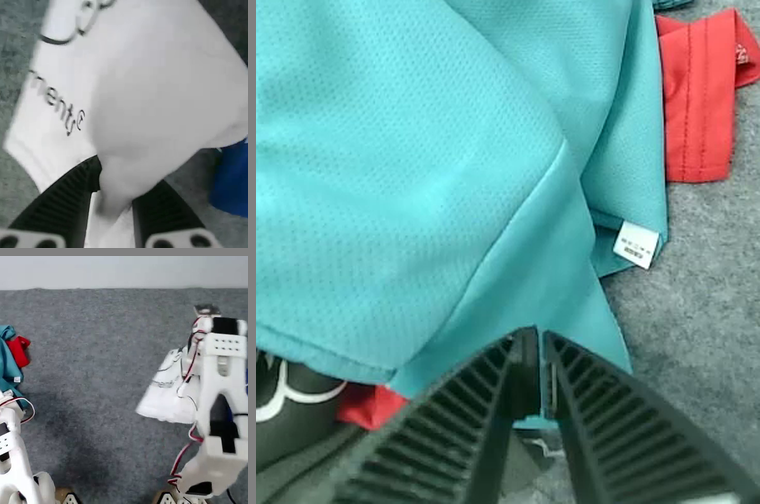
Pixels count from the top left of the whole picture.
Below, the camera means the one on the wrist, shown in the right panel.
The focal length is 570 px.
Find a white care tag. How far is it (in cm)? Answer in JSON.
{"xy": [636, 246], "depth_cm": 19.3}
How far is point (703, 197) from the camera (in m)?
0.217
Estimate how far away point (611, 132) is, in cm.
19.9
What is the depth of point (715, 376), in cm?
19.1
